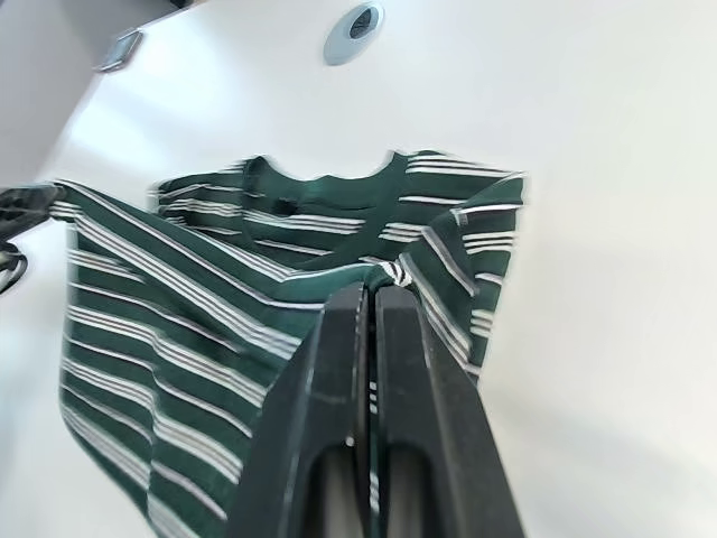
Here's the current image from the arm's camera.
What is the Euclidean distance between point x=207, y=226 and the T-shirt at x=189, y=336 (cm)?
9.9cm
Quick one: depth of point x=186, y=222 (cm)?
28.3cm
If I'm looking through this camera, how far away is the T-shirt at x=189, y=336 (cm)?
20.4cm
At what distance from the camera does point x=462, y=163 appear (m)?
0.180m
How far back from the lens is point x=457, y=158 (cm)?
18.4cm
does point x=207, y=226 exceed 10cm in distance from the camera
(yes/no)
yes
